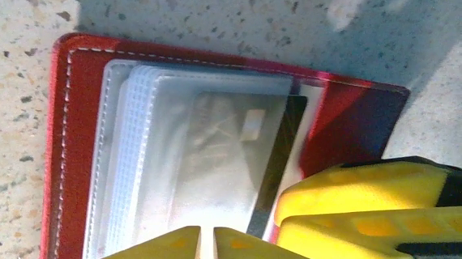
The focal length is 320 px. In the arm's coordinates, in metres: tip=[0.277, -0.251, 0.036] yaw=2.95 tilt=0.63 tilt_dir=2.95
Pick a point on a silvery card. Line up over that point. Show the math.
Silvery card: at (223, 156)
Going straight down, the gripper lands at: (185, 219)
Error right in the picture ≈ 0.015 m
Error up in the picture ≈ 0.019 m
Picture right, in the arm's axes = (cos(yaw), sin(yaw)) = (cos(2.95), sin(2.95)) = (-0.982, 0.190)
Picture up, in the arm's axes = (-sin(yaw), cos(yaw)) = (-0.190, -0.982)
Move = error right × picture right + error up × picture up = 0.015 × (-0.982, 0.190) + 0.019 × (-0.190, -0.982) = (-0.018, -0.016) m
New position = tip + move = (0.277, -0.251) + (-0.018, -0.016) = (0.259, -0.267) m
Distance to move = √((-0.018)² + (-0.016)²) = 0.024 m
Already lined up (within 0.02 m)? 0.024 ≥ 0.02, so no
